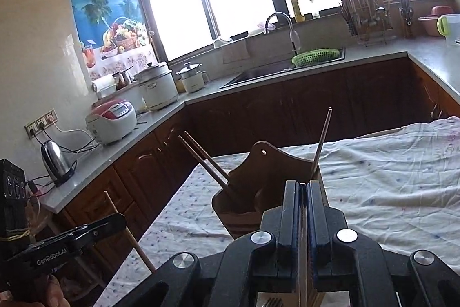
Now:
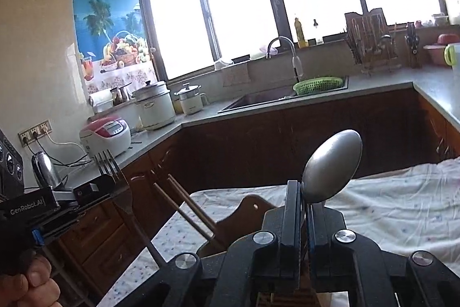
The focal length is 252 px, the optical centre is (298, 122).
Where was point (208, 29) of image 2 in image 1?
[206, 8]
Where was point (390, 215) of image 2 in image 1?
[385, 167]
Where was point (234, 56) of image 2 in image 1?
[233, 34]
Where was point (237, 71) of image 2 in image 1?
[236, 48]
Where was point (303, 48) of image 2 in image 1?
[300, 22]
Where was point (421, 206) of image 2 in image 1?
[414, 159]
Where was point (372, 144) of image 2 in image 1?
[369, 109]
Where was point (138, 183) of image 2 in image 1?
[145, 161]
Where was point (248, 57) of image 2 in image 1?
[246, 33]
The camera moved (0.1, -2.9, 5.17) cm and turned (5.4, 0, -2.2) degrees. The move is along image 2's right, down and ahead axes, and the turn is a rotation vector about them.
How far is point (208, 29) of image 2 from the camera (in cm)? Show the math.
Match in image 1: (206, 8)
Lens distortion: too large to triangulate
Estimated depth ~ 201.8 cm
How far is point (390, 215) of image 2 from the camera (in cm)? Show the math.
Match in image 1: (385, 167)
Lens distortion: too large to triangulate
Estimated depth ~ 43.2 cm
